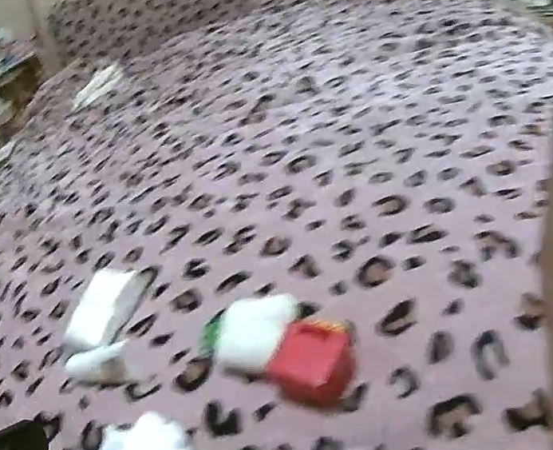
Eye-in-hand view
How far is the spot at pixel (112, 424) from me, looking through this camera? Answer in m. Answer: 0.411 meters
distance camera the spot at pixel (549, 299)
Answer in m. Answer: 0.334 meters
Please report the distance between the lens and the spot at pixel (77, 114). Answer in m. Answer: 1.311 meters
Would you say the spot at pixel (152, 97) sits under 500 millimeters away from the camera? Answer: no
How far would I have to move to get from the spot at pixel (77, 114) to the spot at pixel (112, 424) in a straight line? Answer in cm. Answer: 111.6 centimeters
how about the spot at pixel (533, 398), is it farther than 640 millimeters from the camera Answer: no
